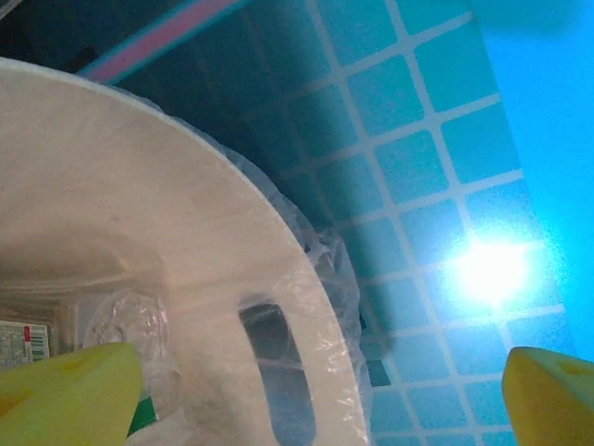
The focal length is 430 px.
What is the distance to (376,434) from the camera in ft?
0.944

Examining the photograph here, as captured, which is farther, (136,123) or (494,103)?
(494,103)

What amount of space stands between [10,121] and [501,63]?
0.613 feet

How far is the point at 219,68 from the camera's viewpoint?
0.229m

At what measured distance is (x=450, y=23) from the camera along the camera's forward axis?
7.15 inches

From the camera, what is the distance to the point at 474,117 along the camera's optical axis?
193 millimetres

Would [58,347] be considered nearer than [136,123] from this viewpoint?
No

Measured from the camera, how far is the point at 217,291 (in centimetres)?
22.6

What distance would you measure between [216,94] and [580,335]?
0.761ft

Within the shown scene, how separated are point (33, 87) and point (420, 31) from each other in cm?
15.5

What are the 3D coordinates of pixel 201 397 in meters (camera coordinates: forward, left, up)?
(0.247, 0.055, -0.100)

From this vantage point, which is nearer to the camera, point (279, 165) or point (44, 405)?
point (44, 405)

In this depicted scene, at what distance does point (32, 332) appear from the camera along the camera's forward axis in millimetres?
225

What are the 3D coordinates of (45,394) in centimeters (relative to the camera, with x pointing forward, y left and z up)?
(7.1, 4.1, -2.8)

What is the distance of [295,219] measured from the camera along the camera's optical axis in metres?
0.228

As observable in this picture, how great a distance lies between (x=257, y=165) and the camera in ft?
0.796

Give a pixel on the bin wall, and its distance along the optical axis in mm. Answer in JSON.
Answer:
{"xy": [130, 201], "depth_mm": 183}

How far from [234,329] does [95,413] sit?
6.08 inches

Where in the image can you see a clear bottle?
(130, 326)
